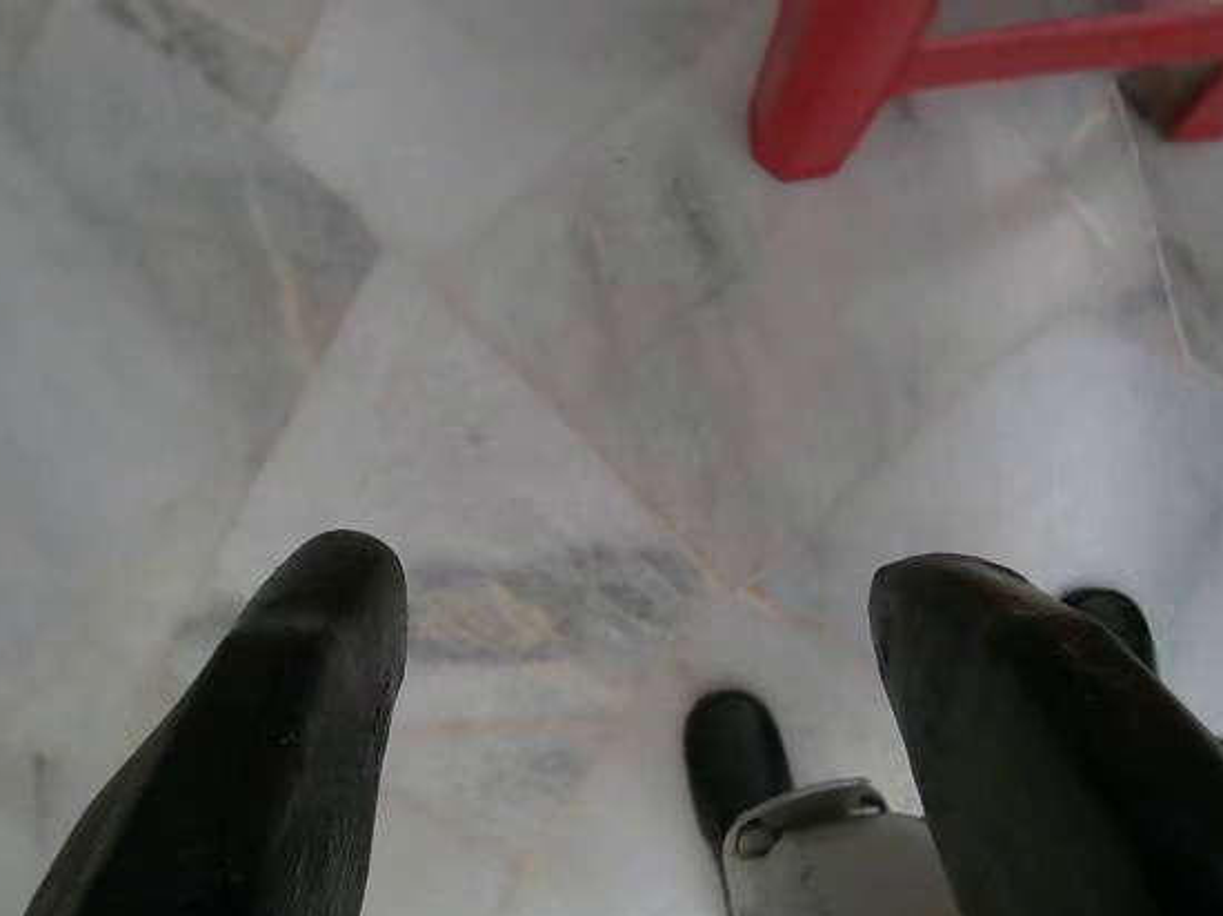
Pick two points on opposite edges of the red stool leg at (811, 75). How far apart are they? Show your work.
Actual size ≈ 8.1 cm
Edges: (765, 61), (886, 98)
Size in the image = √((886 - 765)² + (98 - 61)²) = 127 px
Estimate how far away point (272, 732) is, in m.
0.064
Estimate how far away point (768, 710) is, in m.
0.637
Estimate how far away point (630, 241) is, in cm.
64.6
